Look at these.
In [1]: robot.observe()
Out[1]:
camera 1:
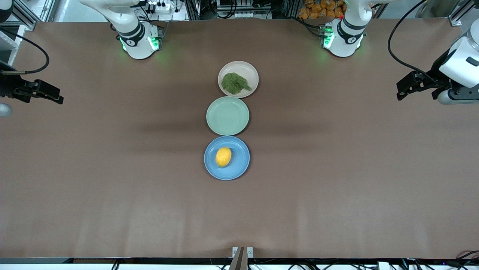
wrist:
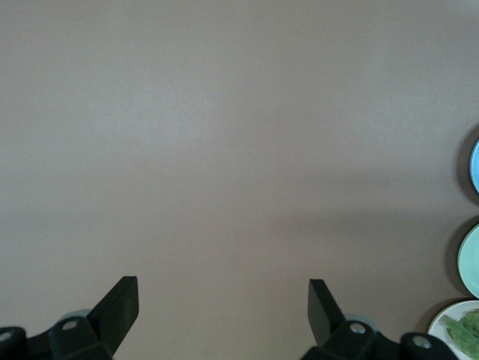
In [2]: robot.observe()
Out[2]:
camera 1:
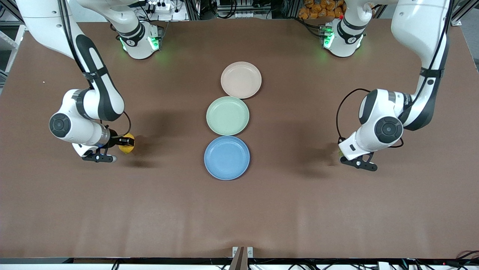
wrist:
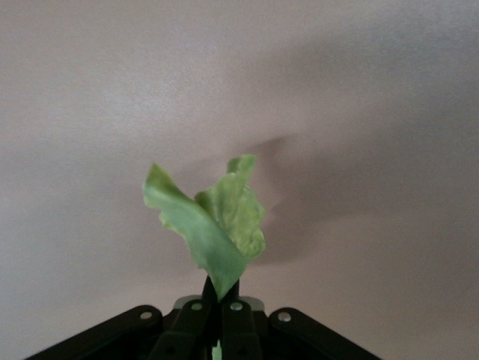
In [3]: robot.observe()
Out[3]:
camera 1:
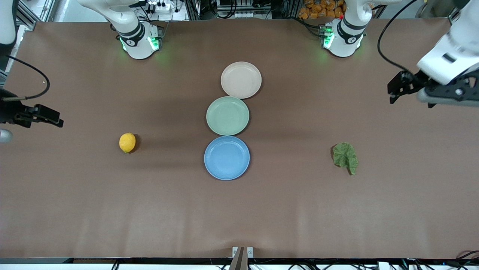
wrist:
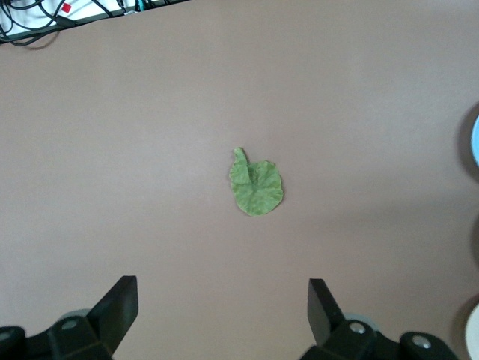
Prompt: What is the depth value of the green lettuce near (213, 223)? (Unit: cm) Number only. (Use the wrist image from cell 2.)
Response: 13.2

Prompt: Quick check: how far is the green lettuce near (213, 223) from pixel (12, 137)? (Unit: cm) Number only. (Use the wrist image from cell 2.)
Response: 20.6

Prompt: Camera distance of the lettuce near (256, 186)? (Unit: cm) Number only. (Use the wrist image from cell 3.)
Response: 61.3

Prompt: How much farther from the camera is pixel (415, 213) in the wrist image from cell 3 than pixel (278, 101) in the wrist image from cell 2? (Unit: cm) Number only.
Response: 37.9

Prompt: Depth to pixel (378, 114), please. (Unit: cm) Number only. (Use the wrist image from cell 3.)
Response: 58.4

